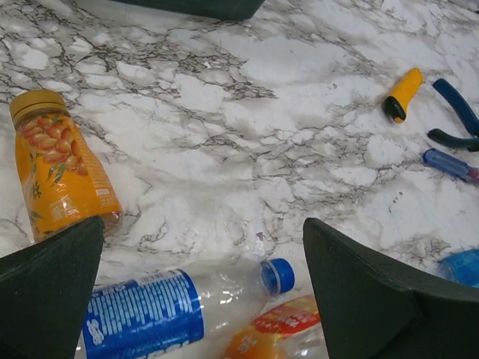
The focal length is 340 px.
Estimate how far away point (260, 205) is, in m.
0.347
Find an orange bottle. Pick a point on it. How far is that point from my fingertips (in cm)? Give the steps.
Where the fingertips would meet: at (202, 225), depth ≈ 14.9 cm
Orange bottle: at (67, 188), depth ≈ 21.7 cm
Ahead = object depth - fingertip depth = 21.7 - 14.9 = 6.8 cm
Right of the fingertips ≈ -9.1 cm
Down from the fingertips ≈ -1.6 cm
Total distance = √(ahead² + right² + down²) = √(6.8² + (-9.1)² + (-1.6)²) = 11.5 cm
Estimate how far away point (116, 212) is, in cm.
23.5
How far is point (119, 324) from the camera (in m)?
0.214
